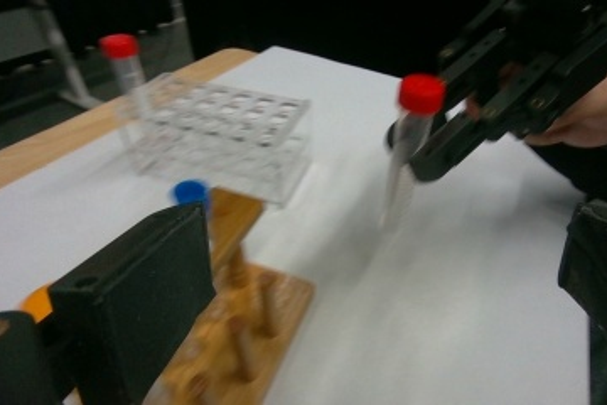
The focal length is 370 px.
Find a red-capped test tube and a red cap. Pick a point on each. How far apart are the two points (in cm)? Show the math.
Red-capped test tube: at (118, 44), depth ≈ 28.0 cm
Red cap: at (420, 95), depth ≈ 16.3 cm
Offset across the image ≈ 22.3 cm
Depth offset = 28.0 − 16.3 = 11.7 cm
Distance = √(offset across the image² + depth offset²) = √(22.3² + 11.7²) = 25.2 cm
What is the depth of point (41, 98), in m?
1.593
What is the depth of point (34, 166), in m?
0.388
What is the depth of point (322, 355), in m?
0.240
